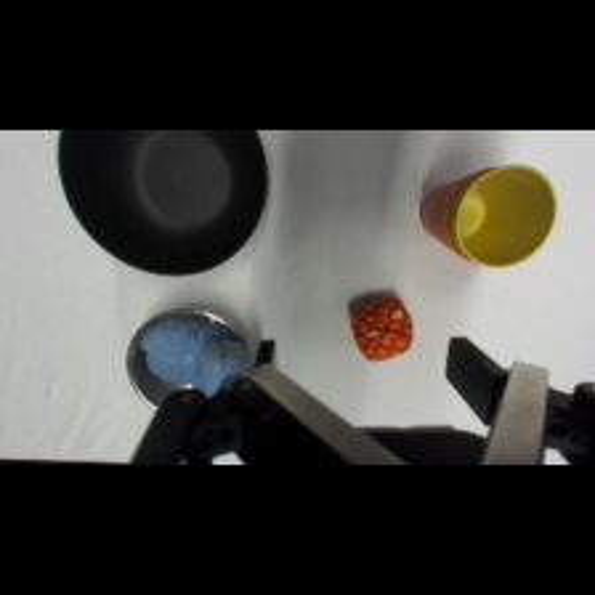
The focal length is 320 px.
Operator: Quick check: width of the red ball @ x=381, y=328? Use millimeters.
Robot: Approx. 63 millimeters
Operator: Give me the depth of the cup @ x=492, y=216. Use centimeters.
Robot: Approx. 31.4 centimeters
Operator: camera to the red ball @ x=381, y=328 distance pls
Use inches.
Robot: Approx. 12.7 inches
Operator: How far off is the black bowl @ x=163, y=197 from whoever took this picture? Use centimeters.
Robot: Approx. 33.3 centimeters
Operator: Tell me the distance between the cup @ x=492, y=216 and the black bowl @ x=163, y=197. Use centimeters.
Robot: Approx. 33.1 centimeters
